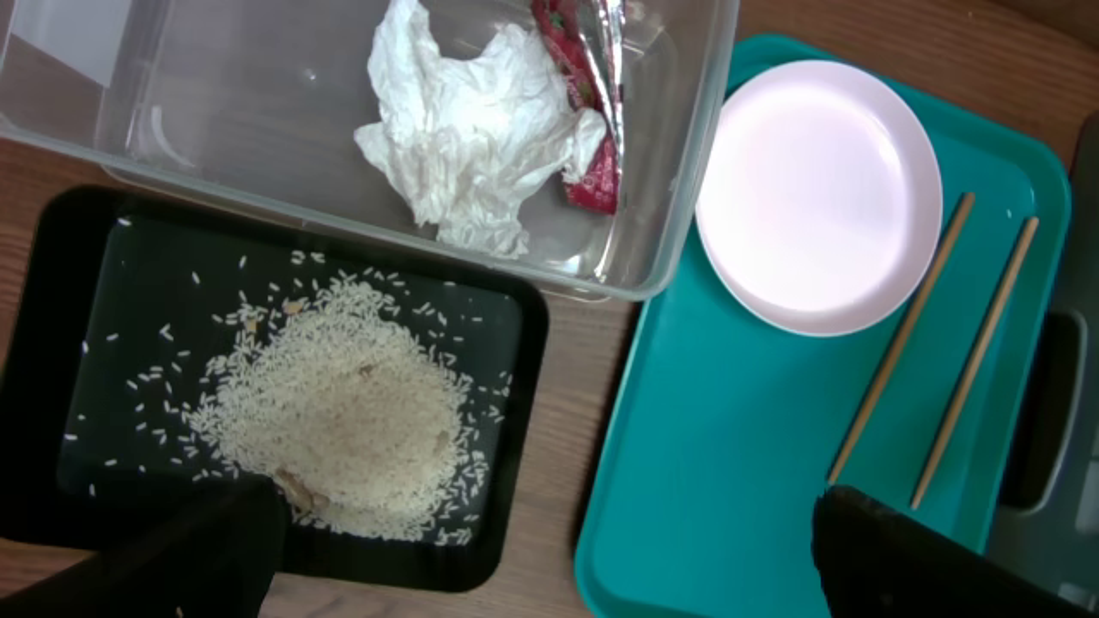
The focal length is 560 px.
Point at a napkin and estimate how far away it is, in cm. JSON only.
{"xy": [464, 127], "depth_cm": 32.5}
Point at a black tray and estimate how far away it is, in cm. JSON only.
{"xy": [78, 294], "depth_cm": 31.2}
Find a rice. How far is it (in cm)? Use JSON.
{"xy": [344, 412], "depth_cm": 34.3}
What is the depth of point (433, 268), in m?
0.35
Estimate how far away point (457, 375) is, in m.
0.36
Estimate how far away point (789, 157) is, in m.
0.39
